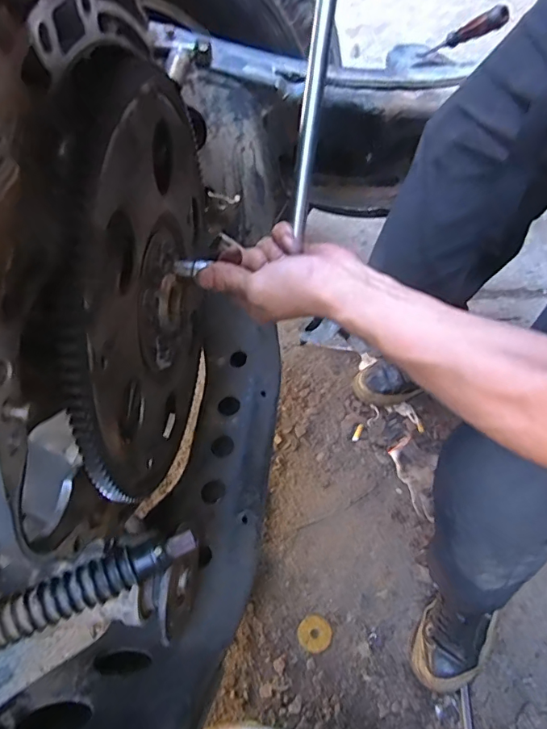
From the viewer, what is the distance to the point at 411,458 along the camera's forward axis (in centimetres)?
93.9

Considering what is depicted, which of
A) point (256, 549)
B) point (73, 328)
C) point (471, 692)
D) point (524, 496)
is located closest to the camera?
point (73, 328)

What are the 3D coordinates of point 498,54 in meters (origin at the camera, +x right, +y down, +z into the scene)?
(0.229, -0.312, 0.499)

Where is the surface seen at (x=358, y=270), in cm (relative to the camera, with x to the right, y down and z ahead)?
(6.7, -7.2, 37.0)

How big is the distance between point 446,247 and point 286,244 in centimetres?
25.4

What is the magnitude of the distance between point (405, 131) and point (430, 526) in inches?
26.52

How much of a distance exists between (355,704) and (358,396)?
58.2 centimetres

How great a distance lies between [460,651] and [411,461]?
35.8cm

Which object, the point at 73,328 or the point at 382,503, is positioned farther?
the point at 382,503

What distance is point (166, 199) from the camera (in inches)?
14.78

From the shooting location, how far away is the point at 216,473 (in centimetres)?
58.1

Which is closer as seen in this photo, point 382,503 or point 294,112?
point 294,112

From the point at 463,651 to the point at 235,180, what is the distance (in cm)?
78.4

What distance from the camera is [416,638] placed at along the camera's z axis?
0.735 metres

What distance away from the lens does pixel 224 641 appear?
0.463 meters

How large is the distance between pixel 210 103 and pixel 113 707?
2.133 feet

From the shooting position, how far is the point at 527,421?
0.944ft

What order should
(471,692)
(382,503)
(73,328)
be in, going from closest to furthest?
(73,328)
(471,692)
(382,503)

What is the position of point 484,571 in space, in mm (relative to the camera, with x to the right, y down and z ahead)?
(203, 199, 419)

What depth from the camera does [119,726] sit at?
31.8 cm

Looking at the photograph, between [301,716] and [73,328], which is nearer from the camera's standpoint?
[73,328]

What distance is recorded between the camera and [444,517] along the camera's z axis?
1.374 feet

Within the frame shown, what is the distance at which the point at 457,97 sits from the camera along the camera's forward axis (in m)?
0.535
